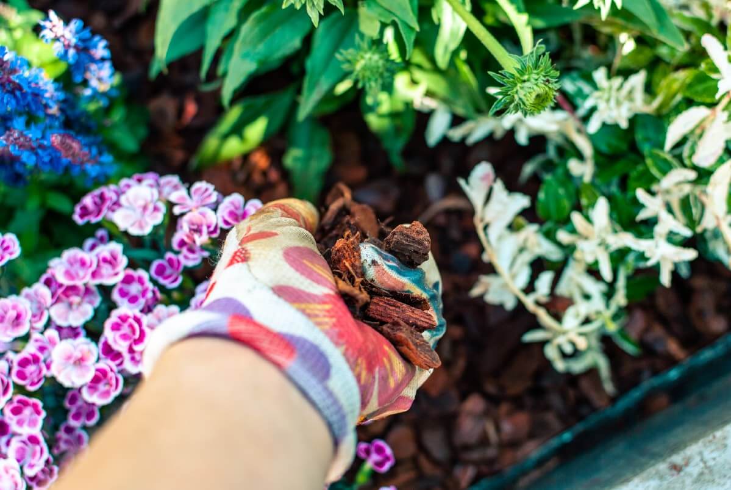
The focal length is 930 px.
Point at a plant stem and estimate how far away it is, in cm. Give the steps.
Position in the image: (513, 287)
Opposite edges: (474, 216), (558, 332)
Span in the image = √((558 - 474)² + (332 - 216)²) = 143 px
True span ≈ 8.2 cm
Depth = focal length × true span / span in the image = 930 × 8.2 / 143 = 53.3 cm
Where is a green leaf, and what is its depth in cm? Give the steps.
Position in the image: (326, 58)
Opposite edges: (300, 120), (346, 10)
Span in the image = √((346 - 300)² + (120 - 10)²) = 119 px
True span ≈ 6.7 cm
Depth = focal length × true span / span in the image = 930 × 6.7 / 119 = 52.4 cm
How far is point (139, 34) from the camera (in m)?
0.672
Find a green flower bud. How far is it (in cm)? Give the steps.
Position in the image: (527, 85)
Opposite edges: (492, 114), (550, 57)
Span in the image = √((550 - 492)² + (114 - 57)²) = 81 px
True span ≈ 3.6 cm
Depth = focal length × true span / span in the image = 930 × 3.6 / 81 = 41.3 cm
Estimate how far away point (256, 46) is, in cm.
50.6
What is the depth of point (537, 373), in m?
0.616
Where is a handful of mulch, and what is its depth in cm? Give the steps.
Position in the image: (366, 293)
Opposite edges: (333, 188), (429, 368)
Span in the image = √((429 - 333)² + (368 - 188)²) = 204 px
True span ≈ 9.0 cm
Depth = focal length × true span / span in the image = 930 × 9.0 / 204 = 41.0 cm
